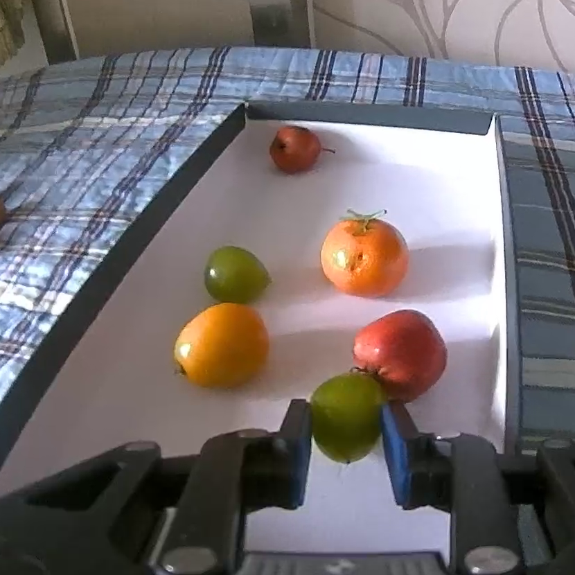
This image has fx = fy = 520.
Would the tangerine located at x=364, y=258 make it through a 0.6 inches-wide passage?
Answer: no
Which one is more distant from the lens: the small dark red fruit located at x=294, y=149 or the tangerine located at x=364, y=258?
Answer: the small dark red fruit
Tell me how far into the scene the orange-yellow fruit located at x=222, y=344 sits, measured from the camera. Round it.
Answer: 19 centimetres
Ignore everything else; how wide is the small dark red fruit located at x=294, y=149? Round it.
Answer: 3 centimetres
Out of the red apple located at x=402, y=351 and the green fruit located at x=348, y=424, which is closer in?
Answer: the green fruit
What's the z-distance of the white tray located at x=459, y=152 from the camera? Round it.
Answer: 32 centimetres
